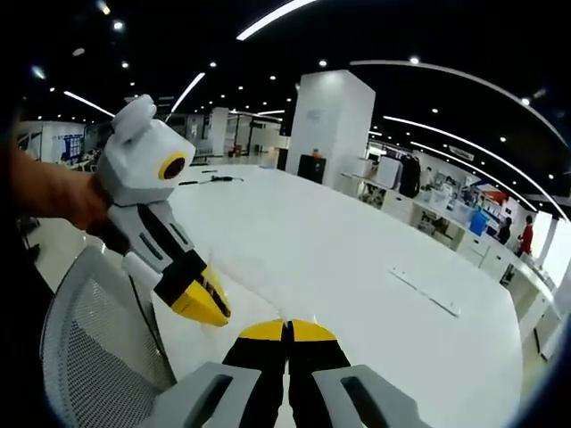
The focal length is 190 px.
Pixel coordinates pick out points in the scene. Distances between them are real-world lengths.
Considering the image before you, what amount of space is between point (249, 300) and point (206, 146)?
5.900 metres

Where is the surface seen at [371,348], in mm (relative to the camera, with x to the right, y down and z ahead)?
(155, 211, 268)

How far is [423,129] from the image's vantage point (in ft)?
11.574

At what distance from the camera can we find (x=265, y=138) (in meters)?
5.244

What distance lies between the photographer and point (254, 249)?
19.92 inches

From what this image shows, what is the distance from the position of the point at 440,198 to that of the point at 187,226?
7.705 feet

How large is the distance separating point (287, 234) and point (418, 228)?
3.645 meters

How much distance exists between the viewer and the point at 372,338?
28.9 cm

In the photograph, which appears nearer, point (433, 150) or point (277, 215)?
point (277, 215)

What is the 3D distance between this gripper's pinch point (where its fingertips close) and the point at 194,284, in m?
0.087

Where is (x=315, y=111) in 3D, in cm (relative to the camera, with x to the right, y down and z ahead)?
(44.0, -176.0, 234.3)

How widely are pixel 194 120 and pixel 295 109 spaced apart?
13.771 ft

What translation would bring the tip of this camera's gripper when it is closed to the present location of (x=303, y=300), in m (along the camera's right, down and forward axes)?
(0.026, 0.086, 0.237)

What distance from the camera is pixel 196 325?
267 millimetres

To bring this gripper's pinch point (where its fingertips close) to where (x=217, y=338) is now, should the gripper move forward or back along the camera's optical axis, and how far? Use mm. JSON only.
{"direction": "forward", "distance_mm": 127}

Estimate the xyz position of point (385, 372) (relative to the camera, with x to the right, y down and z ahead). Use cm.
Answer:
(17.0, 23.9, 22.0)

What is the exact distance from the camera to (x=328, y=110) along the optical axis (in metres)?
2.191

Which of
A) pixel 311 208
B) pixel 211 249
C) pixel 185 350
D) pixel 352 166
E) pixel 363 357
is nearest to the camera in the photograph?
pixel 185 350

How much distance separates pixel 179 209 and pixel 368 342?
0.729m

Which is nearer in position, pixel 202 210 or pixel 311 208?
pixel 202 210

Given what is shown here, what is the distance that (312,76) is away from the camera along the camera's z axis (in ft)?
7.245

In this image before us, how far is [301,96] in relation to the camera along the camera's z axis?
8.080 ft

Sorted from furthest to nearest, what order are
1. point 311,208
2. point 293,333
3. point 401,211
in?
point 401,211
point 311,208
point 293,333

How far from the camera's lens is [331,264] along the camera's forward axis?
49.6 cm

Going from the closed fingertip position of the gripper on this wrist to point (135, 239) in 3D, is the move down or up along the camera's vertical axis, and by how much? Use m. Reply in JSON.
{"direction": "up", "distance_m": 0.049}

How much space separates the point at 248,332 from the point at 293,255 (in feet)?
1.394

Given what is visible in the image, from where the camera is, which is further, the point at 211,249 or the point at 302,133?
the point at 302,133
